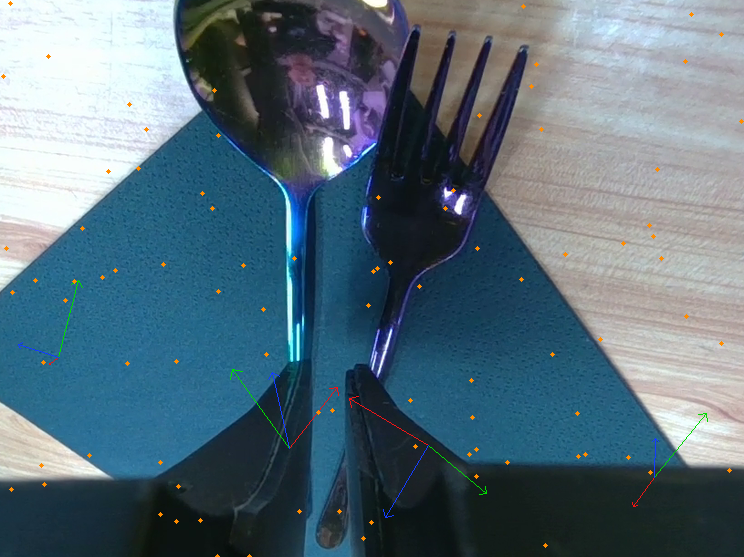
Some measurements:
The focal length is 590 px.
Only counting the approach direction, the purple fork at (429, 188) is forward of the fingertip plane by 14 mm.
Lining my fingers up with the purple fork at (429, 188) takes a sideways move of 21 mm right.
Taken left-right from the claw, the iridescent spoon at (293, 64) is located 5 mm left.
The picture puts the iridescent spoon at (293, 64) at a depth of 103 mm.
